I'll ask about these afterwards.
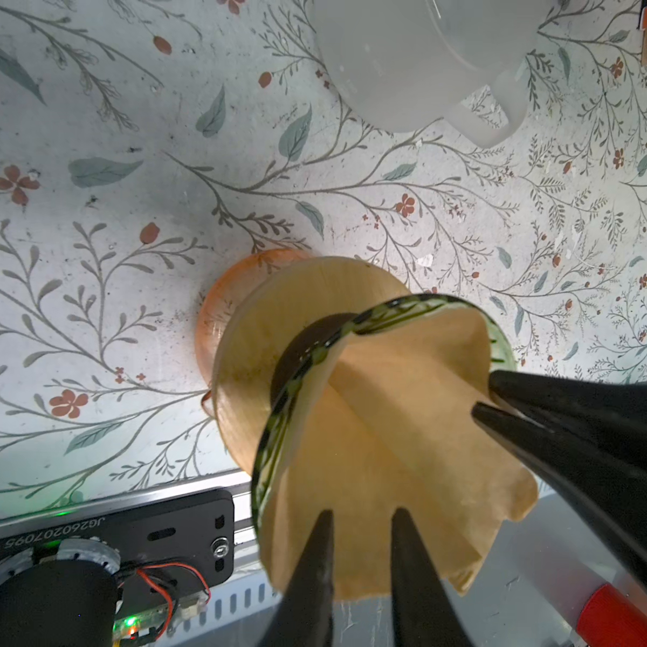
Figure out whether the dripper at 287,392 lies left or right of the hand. Left.
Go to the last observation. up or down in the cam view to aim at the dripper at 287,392 Up.
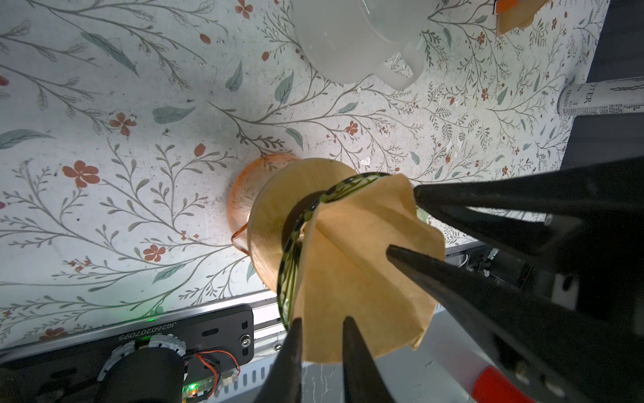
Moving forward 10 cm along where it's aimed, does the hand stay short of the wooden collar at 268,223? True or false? False.
